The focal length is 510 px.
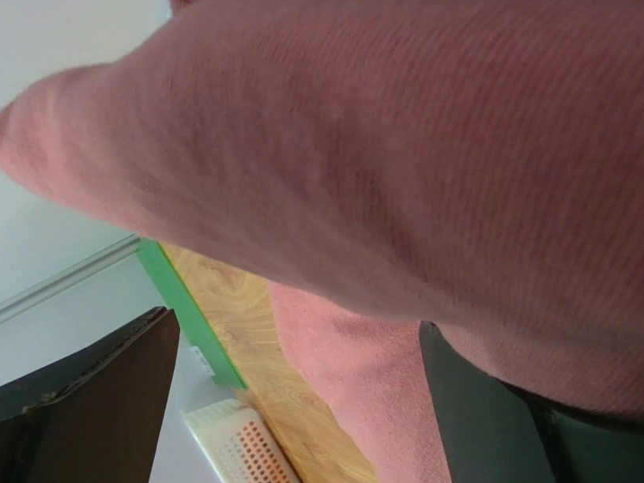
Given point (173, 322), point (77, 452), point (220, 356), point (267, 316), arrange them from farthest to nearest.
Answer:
point (220, 356)
point (267, 316)
point (173, 322)
point (77, 452)

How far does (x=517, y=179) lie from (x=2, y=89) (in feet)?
1.153

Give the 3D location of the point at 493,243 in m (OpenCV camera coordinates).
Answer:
(0.021, 0.000, 0.062)

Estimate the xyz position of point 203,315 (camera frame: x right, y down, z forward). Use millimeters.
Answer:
(-193, 119, 818)

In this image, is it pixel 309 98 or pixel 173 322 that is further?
pixel 173 322

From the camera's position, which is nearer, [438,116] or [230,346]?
[438,116]

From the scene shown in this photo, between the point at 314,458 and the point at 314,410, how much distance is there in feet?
0.542

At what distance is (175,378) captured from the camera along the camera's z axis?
103.0 cm

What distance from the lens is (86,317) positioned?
37.86 inches

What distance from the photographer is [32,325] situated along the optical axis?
2.986ft

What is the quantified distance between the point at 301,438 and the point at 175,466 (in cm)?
43.7

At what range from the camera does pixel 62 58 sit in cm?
31.9

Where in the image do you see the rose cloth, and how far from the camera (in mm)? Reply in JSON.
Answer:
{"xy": [465, 145], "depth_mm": 61}

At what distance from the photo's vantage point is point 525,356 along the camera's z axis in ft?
0.239

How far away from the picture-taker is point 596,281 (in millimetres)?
57

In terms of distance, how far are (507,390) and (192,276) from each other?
2.243 feet

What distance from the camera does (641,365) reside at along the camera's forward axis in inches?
2.47

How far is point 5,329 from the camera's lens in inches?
34.92
